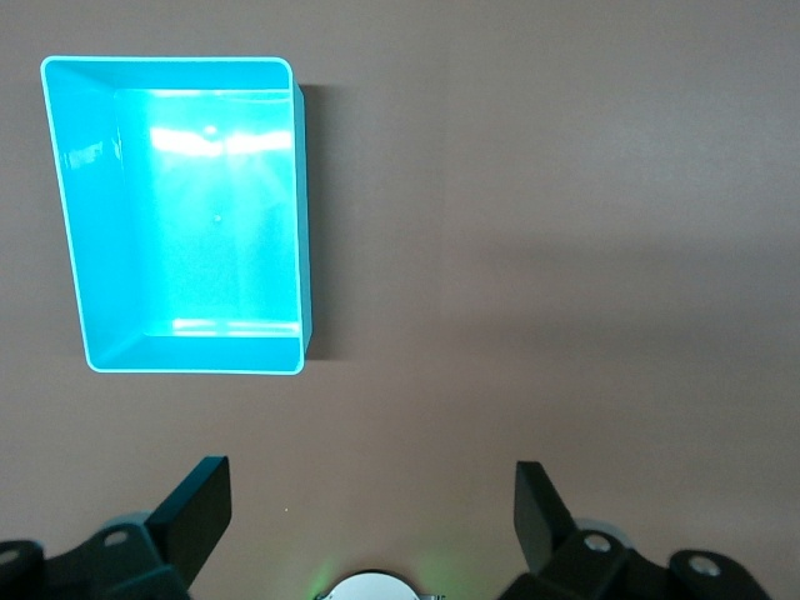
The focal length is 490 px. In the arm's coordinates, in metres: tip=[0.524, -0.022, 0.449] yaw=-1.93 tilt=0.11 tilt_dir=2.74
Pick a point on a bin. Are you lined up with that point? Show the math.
Bin: at (301, 225)
Where the gripper would land: (397, 283)
Gap right in the image ≈ -0.102 m
Gap up in the image ≈ 0.076 m
Image right, in the arm's axes = (cos(yaw), sin(yaw)) = (cos(-1.93), sin(-1.93)) = (-0.352, -0.936)
Image up, in the arm's axes = (-sin(yaw), cos(yaw)) = (0.936, -0.352)
Move = gap right × image right + gap up × image up = -0.102 × (-0.352, -0.936) + 0.076 × (0.936, -0.352) = (0.107, 0.069) m
New position = tip + move = (0.524, -0.022) + (0.107, 0.069) = (0.631, 0.047) m
Length of the move = √(0.107² + 0.069²) = 0.127 m
Lined up (within 0.02 m)? 0.127 ≥ 0.02, so no
